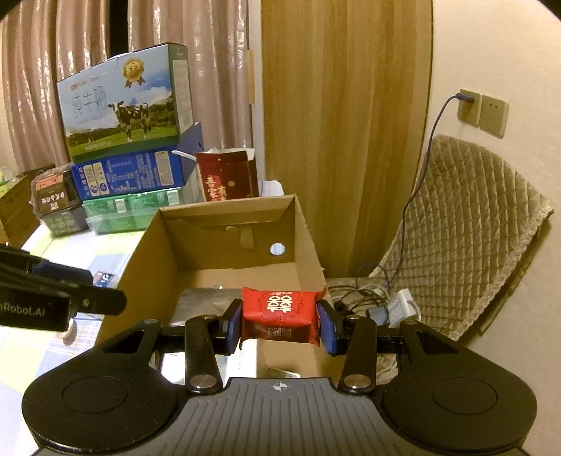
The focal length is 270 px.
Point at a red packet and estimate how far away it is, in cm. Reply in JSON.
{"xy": [275, 315], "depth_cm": 12.0}
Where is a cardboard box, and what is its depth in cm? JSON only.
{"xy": [129, 103], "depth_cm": 35.8}
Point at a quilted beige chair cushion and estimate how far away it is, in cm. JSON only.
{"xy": [474, 217], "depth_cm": 44.1}
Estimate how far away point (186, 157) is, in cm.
42.2
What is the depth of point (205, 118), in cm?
120.6
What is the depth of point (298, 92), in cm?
55.4
